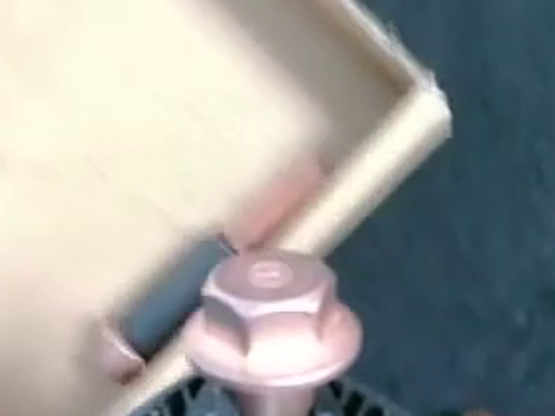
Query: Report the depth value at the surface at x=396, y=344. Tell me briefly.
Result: About 23.2 cm from the camera.
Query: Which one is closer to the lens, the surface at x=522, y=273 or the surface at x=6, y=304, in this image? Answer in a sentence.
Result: That would be the surface at x=522, y=273.
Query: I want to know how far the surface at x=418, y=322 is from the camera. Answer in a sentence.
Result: It's 23.0 cm away.
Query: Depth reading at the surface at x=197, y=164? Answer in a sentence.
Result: I'd say 24.8 cm.
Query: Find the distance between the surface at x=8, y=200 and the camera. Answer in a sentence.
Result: The surface at x=8, y=200 sits about 26.3 cm away.
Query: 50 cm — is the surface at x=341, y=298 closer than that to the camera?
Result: Yep.
